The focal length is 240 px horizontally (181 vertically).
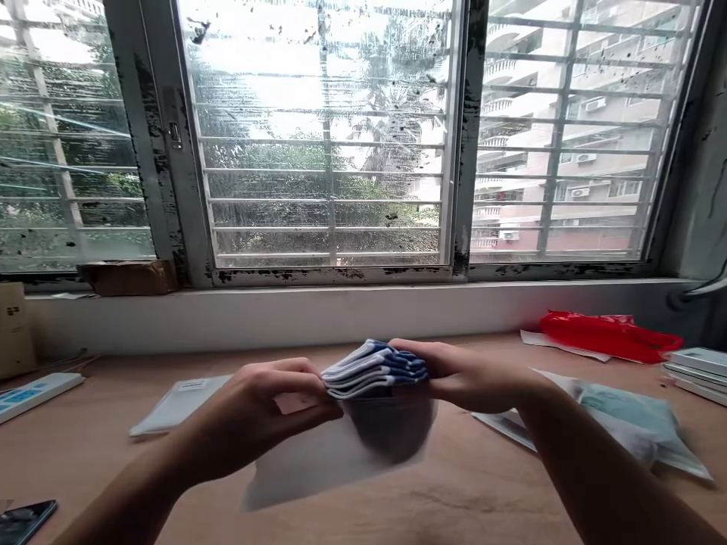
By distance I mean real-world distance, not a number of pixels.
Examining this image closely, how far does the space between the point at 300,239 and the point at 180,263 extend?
34.7 cm

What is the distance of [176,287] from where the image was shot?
68.9cm

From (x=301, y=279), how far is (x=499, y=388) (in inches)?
24.13

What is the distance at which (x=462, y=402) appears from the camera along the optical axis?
197 mm

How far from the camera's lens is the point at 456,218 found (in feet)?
2.368

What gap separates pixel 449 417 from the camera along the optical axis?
394mm

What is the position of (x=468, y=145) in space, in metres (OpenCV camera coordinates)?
(0.292, -0.471, 0.660)

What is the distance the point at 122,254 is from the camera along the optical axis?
68.2cm

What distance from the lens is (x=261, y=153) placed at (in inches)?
188.89

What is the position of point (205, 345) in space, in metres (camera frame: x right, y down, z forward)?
(-0.443, 0.271, 0.671)

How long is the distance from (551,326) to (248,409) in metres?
0.755

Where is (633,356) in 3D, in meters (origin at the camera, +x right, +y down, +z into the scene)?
(0.657, 0.271, 0.566)

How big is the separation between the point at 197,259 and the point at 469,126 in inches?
35.67

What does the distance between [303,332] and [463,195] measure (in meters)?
0.734

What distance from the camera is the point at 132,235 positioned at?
2.188ft

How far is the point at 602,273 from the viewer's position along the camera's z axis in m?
0.898

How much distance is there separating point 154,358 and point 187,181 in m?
0.671

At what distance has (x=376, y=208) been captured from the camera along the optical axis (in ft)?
2.306
